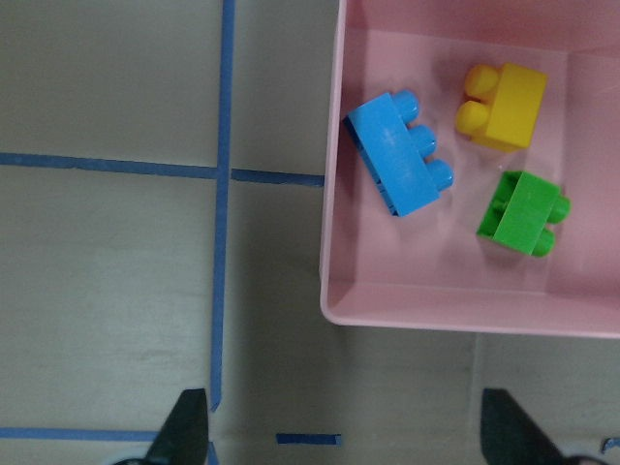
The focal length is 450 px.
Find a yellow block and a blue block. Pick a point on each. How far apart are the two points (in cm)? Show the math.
Yellow block: at (498, 120), depth ~ 36.1 cm
Blue block: at (392, 149), depth ~ 36.3 cm
Gap across the image ~ 8.8 cm
Depth gap = 36.3 - 36.1 = 0.2 cm
Straight-line distance = sqrt(gap across the image**2 + depth gap**2) = sqrt(8.8**2 + 0.2**2) = 8.8 cm
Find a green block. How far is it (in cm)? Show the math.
Position in the image: (526, 202)
Opposite edges: (511, 247), (542, 179)
Size in pixels = sqrt((542 - 511)**2 + (247 - 179)**2) = 75 px
Physical size ~ 6.2 cm
Distance from the camera = focal length * physical size / size in pixels = 450 * 6.2 / 75 = 37.2 cm
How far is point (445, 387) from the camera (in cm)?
44.0
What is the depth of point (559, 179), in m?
0.413
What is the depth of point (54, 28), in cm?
38.2
